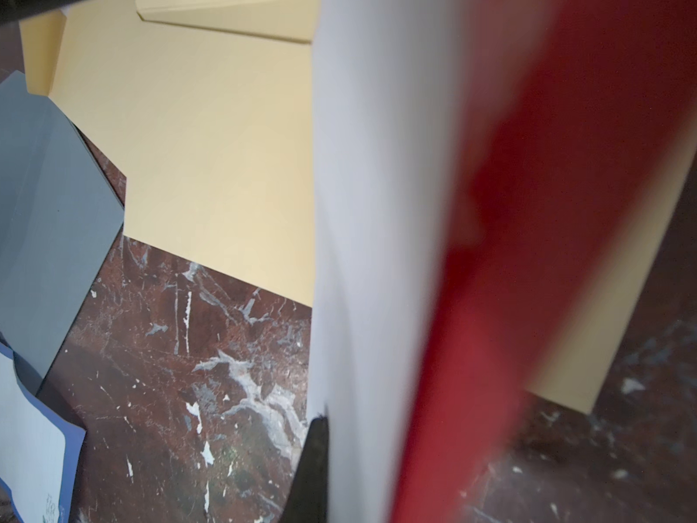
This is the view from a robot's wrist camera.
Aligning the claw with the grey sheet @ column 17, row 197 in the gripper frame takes 24.8 centimeters to the left and 2.8 centimeters up.
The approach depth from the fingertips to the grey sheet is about 16.6 centimeters.
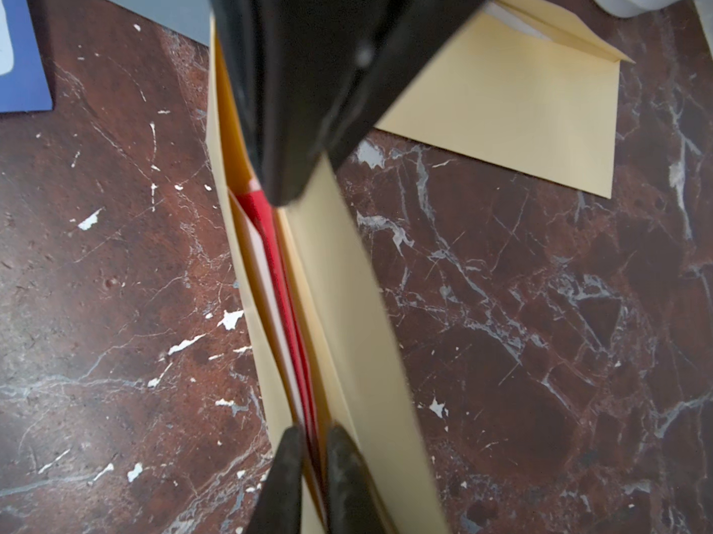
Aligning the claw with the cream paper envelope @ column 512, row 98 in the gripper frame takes 14.2 centimeters to the right and 6.8 centimeters up.
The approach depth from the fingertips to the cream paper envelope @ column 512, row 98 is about 20.1 centimeters.
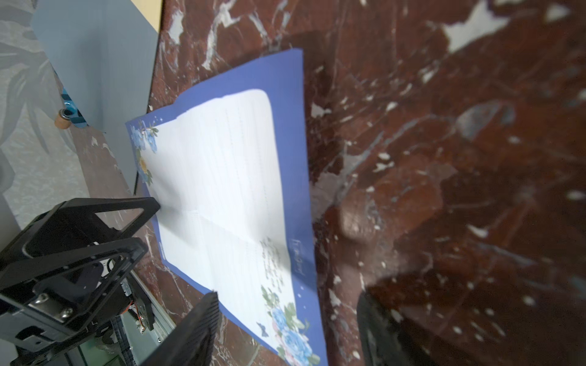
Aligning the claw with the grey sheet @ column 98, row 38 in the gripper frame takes 20.9 centimeters to the left and 12.1 centimeters up.
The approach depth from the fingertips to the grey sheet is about 20.3 centimeters.
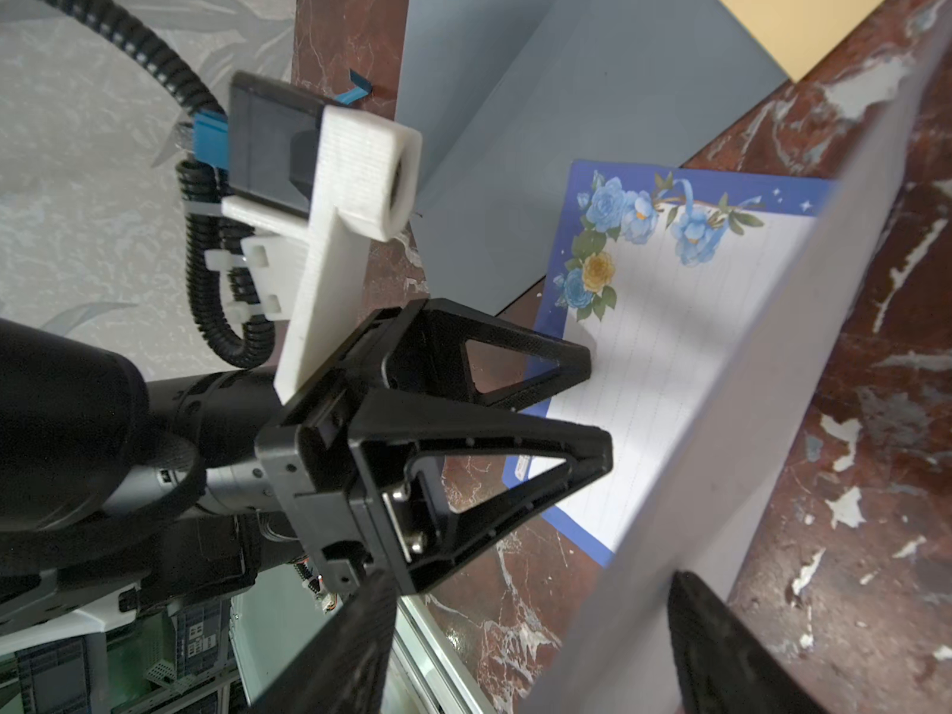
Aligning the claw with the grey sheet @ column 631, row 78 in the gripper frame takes 4.2 centimeters to the right and 11.2 centimeters up.
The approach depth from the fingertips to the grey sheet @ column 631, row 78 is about 14.4 centimeters.
